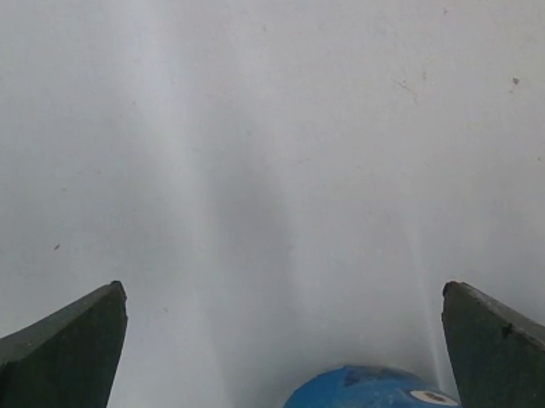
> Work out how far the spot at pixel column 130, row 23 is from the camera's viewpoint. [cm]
Roughly 25.2 centimetres
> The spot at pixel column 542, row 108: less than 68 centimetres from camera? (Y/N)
Y
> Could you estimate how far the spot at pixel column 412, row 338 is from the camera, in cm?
Roughly 28.7 centimetres
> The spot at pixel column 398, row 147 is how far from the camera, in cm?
Roughly 28.6 centimetres
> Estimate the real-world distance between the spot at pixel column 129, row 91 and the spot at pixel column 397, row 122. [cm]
Roughly 13.5 centimetres
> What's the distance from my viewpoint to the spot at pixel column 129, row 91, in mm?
Roughly 251 millimetres
